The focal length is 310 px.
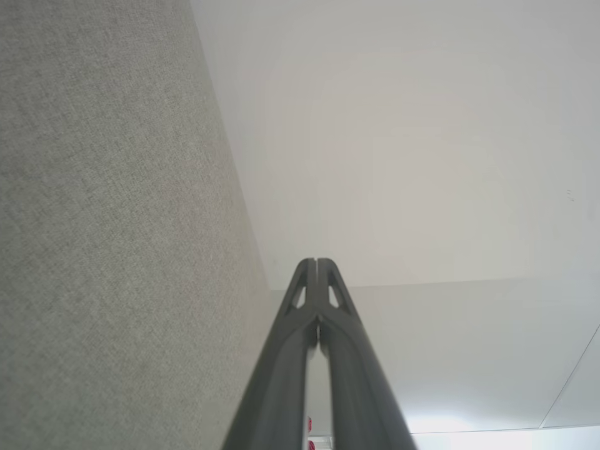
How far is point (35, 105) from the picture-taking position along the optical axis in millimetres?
142

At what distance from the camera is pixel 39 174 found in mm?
143

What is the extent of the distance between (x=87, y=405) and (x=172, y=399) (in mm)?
70

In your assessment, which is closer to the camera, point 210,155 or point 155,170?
point 155,170

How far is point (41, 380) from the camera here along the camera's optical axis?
140 mm

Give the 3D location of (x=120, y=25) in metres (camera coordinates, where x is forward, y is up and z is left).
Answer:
(0.201, 0.132, 0.118)

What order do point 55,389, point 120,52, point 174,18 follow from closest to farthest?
point 55,389 < point 120,52 < point 174,18

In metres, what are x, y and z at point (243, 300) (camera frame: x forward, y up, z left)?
(0.356, -0.086, 0.064)

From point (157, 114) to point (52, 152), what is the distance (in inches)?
3.81

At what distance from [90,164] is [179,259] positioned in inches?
3.73

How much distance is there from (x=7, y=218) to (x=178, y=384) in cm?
15.5

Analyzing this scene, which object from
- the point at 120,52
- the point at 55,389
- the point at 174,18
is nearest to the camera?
the point at 55,389

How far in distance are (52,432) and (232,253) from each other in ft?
0.70

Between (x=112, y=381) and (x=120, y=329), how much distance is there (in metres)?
0.03

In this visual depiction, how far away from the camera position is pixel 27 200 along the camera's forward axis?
0.453 ft

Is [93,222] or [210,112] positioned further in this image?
[210,112]

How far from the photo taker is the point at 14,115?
134 millimetres

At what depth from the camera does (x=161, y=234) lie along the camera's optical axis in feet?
0.73

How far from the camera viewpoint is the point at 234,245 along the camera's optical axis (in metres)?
0.35

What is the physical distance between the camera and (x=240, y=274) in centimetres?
36.2

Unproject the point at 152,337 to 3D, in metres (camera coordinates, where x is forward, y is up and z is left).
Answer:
(0.205, -0.073, 0.095)

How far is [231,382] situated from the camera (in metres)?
0.30

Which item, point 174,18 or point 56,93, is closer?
point 56,93
